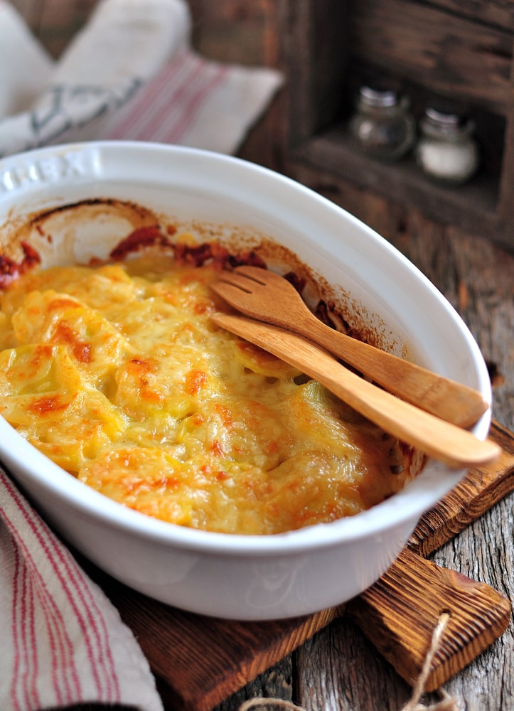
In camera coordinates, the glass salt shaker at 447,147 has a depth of 38 inches.
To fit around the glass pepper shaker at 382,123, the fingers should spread 2 inches.
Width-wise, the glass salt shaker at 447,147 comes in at 2 inches.
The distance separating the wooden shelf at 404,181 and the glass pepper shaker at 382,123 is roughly 2 inches.
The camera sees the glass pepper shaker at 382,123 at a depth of 39 inches.
